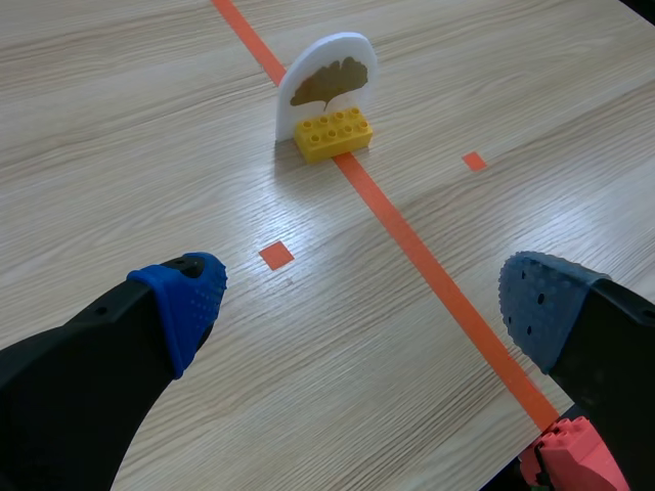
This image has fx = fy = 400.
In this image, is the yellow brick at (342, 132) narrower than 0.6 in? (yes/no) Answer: No.
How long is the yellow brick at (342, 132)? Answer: ~2.7 in.
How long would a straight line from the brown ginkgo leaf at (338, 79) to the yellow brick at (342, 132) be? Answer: ~1.8 in.
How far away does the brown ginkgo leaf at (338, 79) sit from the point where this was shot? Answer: ~12.8 in.
